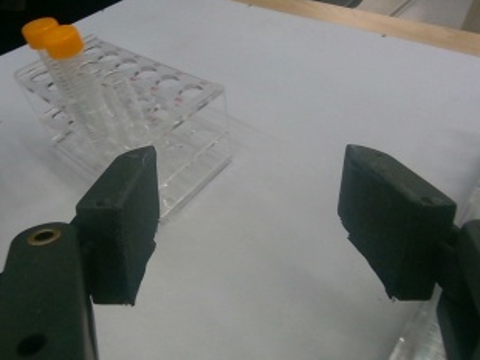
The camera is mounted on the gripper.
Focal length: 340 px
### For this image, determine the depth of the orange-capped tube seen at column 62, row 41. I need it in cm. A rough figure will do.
19 centimeters

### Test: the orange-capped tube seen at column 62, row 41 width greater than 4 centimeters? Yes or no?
No

